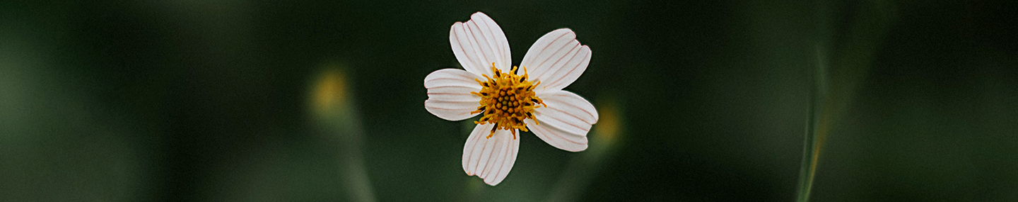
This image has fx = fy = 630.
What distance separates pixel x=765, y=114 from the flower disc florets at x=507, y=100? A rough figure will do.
0.05 m
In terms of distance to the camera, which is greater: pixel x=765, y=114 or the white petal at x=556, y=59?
Pixel x=765, y=114
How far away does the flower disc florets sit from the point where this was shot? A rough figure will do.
0.10 m
